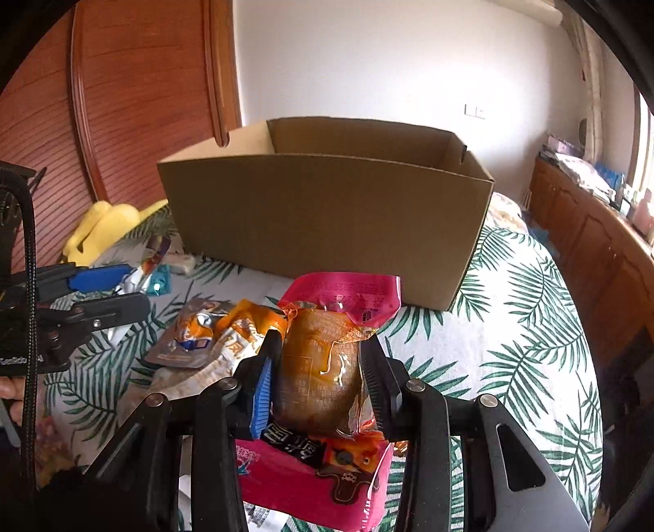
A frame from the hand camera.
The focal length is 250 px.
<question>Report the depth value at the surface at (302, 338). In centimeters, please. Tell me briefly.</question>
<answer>The camera sees the surface at (302, 338) at a depth of 9.5 centimeters.</answer>
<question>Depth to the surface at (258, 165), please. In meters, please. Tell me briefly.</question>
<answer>From the lens, the surface at (258, 165) is about 0.168 meters away.</answer>
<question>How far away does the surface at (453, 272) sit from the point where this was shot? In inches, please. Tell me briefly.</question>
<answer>The range from the camera to the surface at (453, 272) is 6.8 inches.</answer>
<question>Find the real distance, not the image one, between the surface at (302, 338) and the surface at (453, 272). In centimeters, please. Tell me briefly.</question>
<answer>The distance from the surface at (302, 338) to the surface at (453, 272) is 13.4 centimeters.</answer>
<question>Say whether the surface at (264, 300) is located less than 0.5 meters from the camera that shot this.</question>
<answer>yes</answer>
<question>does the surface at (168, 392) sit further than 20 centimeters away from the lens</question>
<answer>no</answer>
